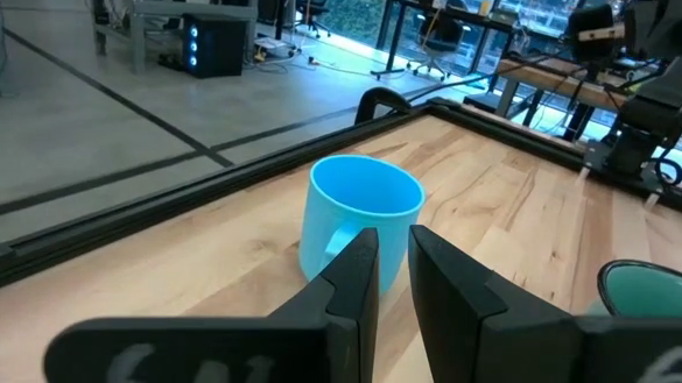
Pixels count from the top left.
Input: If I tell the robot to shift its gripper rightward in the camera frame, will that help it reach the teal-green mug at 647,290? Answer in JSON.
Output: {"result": "yes"}
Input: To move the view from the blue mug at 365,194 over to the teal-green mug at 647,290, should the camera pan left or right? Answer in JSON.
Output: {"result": "right"}
